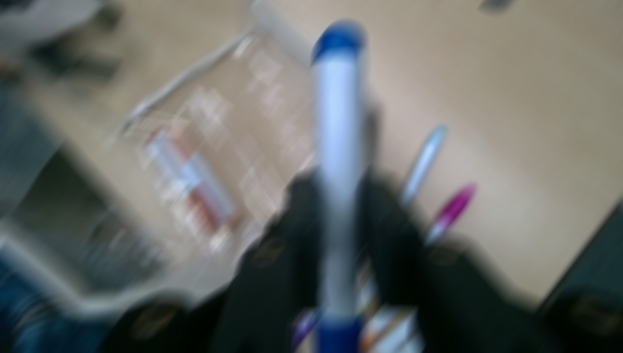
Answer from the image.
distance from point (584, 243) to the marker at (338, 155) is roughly 36.9 cm
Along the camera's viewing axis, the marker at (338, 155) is 9.1 cm out.
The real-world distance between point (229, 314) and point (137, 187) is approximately 36.0 cm.
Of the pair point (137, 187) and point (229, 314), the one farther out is point (137, 187).
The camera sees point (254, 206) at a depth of 35.0 cm.
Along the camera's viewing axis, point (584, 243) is 32.7 cm out.
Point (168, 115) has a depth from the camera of 38.2 cm.
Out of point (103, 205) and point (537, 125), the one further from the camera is point (103, 205).
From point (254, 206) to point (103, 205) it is 22.2 cm.
